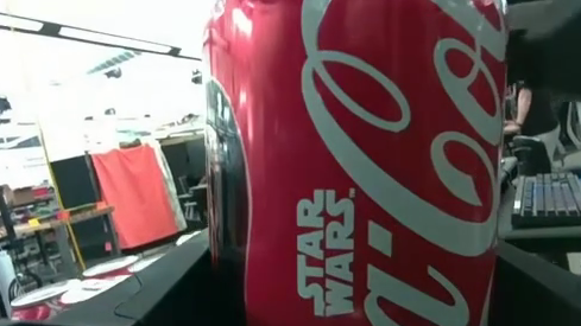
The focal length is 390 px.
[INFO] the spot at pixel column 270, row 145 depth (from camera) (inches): 3
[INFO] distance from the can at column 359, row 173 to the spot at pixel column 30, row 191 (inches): 211
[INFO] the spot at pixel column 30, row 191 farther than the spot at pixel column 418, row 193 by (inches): 175
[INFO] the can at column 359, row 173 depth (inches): 3
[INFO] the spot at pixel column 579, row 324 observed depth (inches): 2
